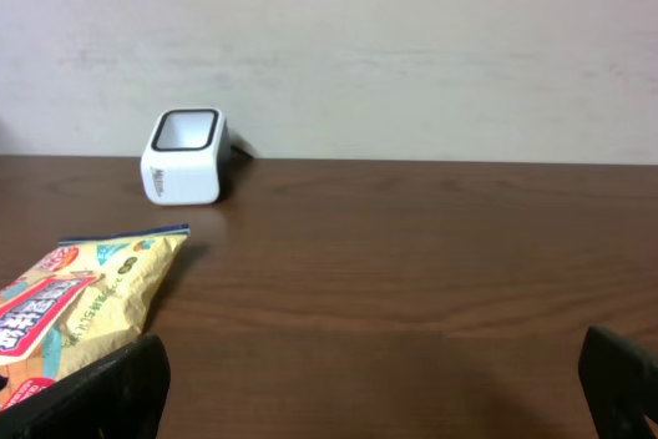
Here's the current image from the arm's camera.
Operator: Find the left/right offset of the packet relative to the tips of the gripper.
Robot: Left 21.8 centimetres.
Operator: Is the gripper going to be short of the packet even after moving 30 centimetres in the direction it points?
Robot: Nope.
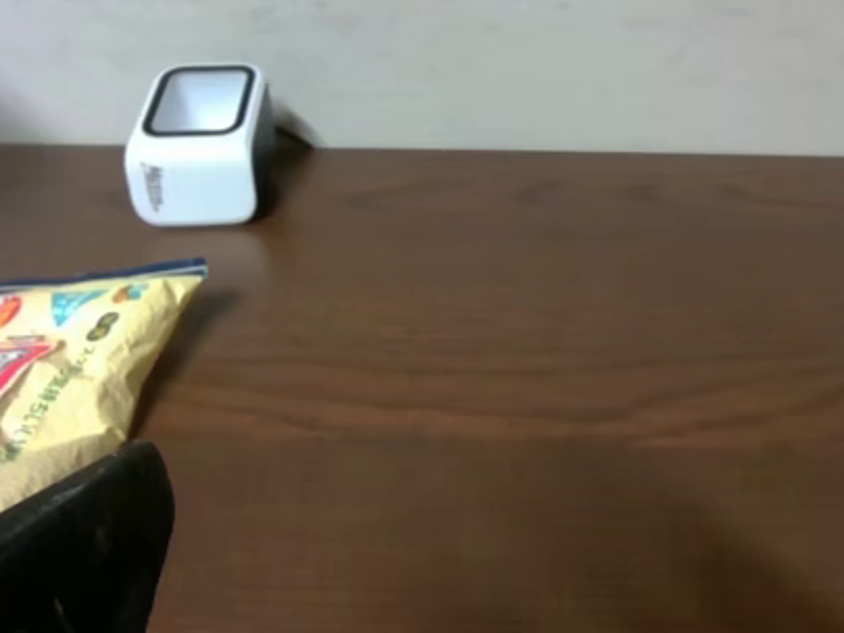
Operator: Find the left/right offset of the packet near (1,407) relative to the tips of the gripper.
Robot: Left 21.8 centimetres.
Operator: Is the gripper going to be short of the packet near (1,407) even after moving 9 centimetres in the direction it points?
Robot: Yep.
